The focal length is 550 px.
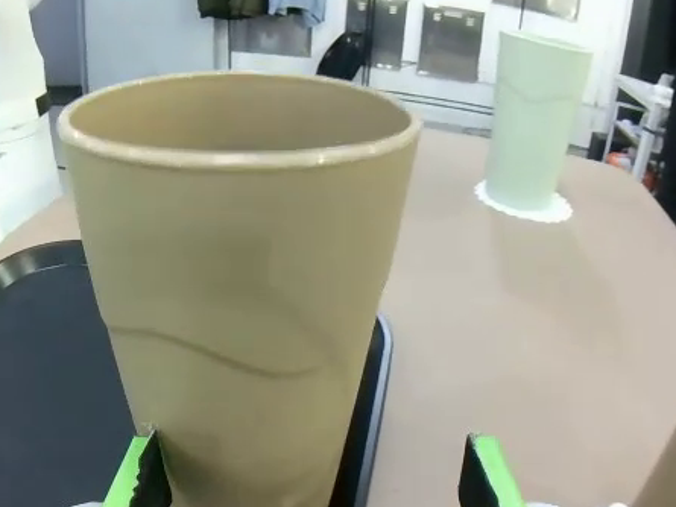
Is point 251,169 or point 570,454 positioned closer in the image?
point 251,169

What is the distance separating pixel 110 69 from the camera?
155.08 inches

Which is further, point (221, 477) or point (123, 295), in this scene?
point (221, 477)

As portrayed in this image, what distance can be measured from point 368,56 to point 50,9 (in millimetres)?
2664

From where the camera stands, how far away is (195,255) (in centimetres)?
9.6

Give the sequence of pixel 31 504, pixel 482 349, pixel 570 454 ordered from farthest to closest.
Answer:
pixel 482 349 > pixel 570 454 > pixel 31 504

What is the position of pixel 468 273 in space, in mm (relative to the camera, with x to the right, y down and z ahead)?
(92, 14, 381)

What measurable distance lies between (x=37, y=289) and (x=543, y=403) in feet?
1.02

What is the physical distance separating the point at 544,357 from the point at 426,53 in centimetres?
370.5

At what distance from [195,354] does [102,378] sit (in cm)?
17.6

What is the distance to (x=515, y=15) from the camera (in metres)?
3.43

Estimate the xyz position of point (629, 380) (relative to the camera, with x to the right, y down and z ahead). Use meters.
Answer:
(0.175, 0.072, 0.290)

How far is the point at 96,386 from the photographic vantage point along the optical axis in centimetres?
25.0

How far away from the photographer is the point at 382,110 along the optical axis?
138mm

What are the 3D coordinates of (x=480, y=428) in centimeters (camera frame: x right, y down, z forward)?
(7.0, 8.4, 25.2)

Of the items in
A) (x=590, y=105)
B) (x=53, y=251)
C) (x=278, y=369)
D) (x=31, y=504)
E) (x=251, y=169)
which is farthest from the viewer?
(x=590, y=105)

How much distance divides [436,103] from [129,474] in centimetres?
396.5

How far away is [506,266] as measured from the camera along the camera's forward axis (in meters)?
0.39

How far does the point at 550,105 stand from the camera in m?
0.44

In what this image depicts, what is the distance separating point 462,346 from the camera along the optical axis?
308 millimetres

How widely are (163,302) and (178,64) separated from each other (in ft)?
13.79

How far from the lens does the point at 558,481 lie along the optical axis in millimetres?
224
